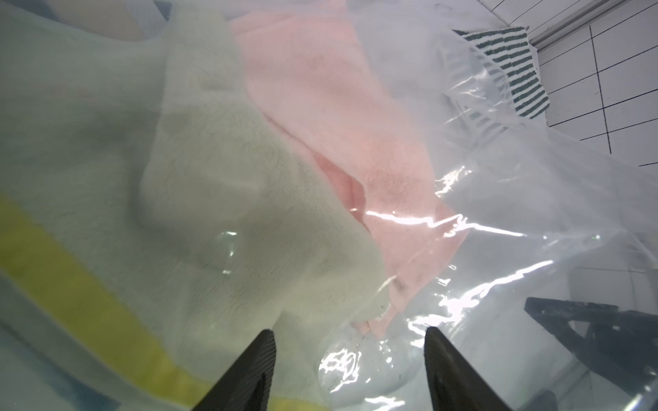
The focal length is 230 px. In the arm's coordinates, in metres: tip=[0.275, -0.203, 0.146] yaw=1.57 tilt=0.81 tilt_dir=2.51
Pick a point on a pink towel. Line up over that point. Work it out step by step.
Pink towel: pixel (318, 95)
Going straight down, the gripper lands at: (262, 289)
Offset right in the picture ≈ 0.032 m
Offset up in the picture ≈ 0.160 m
Picture right, in the arm's axes = (cos(yaw), sin(yaw)) = (cos(1.57), sin(1.57)) = (0.001, 1.000)
Picture up, in the arm's axes = (-sin(yaw), cos(yaw)) = (-1.000, 0.001)
Move = offset right × picture right + offset up × picture up = 0.032 × (0.001, 1.000) + 0.160 × (-1.000, 0.001) = (-0.160, 0.032) m
Goal = tip + move = (0.275, -0.203) + (-0.160, 0.032) = (0.115, -0.171) m
Distance to move = √((-0.160)² + 0.032²) = 0.163 m
Lined up before the move (within 0.02 m)? 0.163 ≥ 0.02, so no
